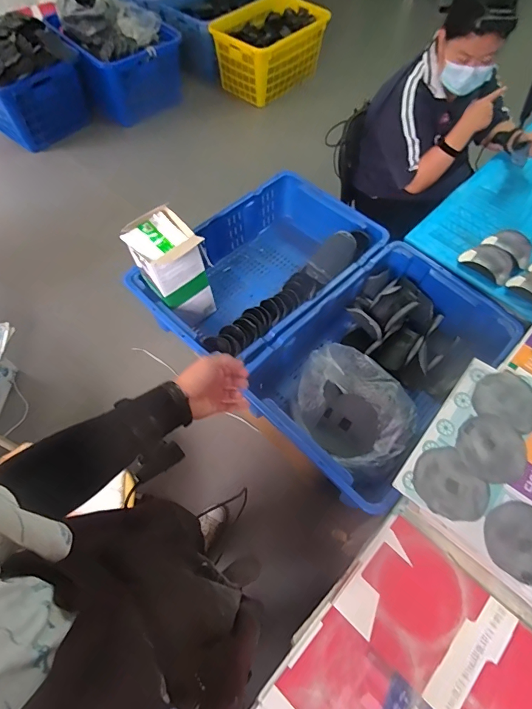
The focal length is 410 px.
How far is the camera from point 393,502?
845 mm

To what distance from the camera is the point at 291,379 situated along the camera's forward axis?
44.47 inches

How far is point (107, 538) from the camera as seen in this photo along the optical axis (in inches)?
20.87

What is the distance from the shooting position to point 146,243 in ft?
3.311

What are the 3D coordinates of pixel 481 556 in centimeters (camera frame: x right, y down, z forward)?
(41.5, 39.1, 78.8)

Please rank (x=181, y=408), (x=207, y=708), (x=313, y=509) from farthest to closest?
(x=313, y=509)
(x=181, y=408)
(x=207, y=708)

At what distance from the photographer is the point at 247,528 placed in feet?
5.352

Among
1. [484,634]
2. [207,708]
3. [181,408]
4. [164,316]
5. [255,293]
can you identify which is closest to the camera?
[207,708]

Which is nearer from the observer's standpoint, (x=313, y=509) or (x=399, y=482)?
(x=399, y=482)

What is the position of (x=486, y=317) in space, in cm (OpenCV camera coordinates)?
(60.7, -10.3, 112.2)

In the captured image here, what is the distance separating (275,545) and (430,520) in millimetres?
932

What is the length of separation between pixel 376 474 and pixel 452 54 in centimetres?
127.6

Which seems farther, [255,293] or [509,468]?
[255,293]

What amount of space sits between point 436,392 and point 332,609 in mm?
647

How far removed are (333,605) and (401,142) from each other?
1.403 m

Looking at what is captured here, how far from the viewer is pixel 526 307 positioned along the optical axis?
43.85 inches

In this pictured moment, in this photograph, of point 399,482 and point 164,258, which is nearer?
point 399,482

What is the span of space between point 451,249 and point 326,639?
106.0 cm

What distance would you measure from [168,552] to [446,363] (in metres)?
0.901

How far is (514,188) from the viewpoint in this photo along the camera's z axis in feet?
4.522

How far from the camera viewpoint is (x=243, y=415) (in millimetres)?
1621

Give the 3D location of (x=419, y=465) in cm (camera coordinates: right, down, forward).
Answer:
(32.6, 23.6, 86.6)

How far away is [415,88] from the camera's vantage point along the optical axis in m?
1.335
